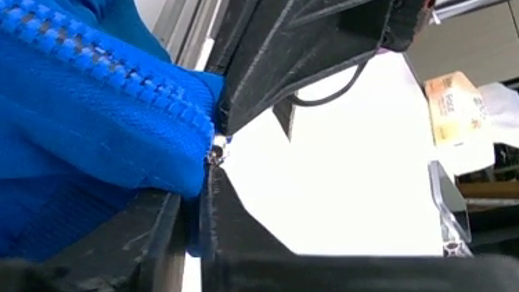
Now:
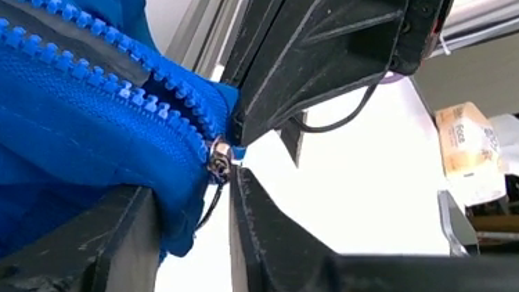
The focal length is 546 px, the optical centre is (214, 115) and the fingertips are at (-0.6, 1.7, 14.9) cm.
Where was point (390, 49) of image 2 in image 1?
[382, 25]
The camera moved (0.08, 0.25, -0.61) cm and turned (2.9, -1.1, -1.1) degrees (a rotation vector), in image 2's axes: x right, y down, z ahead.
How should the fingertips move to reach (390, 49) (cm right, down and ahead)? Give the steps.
Same point in image 1: (382, 25)
Lens distortion: small
Corrected for the turn = (382, 25) rotated by (-2.9, 1.1, 1.1) degrees = (394, 56)
Shift in y = 56 - 49 = 7 px, too small to triangulate
Depth ≈ 19.5 cm
Right of the camera = (x - centre x) * depth / focal length = (390 - 214) * 19.5 / 546 = 6.3 cm
Down from the camera = (y - centre y) * depth / focal length = (49 - 115) * 19.5 / 546 = -2.4 cm
Offset = (right, down, depth) - fingertips = (6.3, -2.4, 19.5) - (-0.6, 1.7, 14.9) = (6.9, -4.1, 4.6) cm
Would the fingertips close on that exact spot? no
